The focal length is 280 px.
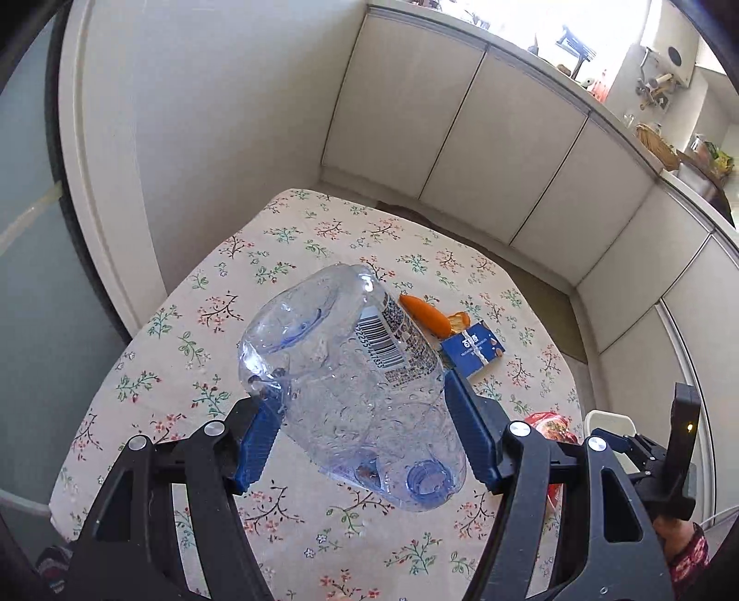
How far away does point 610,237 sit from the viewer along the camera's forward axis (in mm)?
816

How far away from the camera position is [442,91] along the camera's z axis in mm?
695

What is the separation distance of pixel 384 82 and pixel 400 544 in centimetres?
106.5

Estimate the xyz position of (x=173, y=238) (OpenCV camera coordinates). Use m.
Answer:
(-0.345, -0.112, 0.407)

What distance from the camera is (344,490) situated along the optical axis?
211 millimetres

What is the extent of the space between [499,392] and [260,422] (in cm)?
32.8

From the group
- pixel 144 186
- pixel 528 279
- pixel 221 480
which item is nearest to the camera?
pixel 221 480

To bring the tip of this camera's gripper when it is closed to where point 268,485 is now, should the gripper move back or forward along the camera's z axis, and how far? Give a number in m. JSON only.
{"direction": "forward", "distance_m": 0.063}

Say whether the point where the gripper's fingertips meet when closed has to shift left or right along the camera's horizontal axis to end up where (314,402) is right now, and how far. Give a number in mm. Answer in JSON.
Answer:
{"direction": "left", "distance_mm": 20}

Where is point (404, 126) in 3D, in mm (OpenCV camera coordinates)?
(116, -582, 813)

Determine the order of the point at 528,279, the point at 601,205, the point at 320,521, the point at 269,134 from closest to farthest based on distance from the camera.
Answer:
the point at 320,521
the point at 269,134
the point at 601,205
the point at 528,279

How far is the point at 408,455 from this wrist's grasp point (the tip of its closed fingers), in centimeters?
4.1

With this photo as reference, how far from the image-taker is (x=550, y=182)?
0.786 metres

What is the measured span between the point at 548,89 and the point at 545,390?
88.1 cm

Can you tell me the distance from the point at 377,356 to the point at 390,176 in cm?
98.0

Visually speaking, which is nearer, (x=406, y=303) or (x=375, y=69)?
(x=406, y=303)

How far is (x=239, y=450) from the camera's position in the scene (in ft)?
0.223

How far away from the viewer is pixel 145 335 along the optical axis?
9.21 inches

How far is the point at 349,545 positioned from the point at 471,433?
0.194 m

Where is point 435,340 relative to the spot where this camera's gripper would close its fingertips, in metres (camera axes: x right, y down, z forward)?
(0.084, 0.013, 0.221)

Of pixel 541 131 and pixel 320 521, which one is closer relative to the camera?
pixel 320 521

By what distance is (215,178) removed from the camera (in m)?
0.454

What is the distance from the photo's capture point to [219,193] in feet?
1.612

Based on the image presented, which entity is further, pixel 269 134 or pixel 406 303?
pixel 269 134

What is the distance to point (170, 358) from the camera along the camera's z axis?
0.233 meters

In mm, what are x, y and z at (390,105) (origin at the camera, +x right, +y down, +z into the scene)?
(71, -645, 770)

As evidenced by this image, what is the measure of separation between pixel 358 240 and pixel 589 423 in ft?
1.586
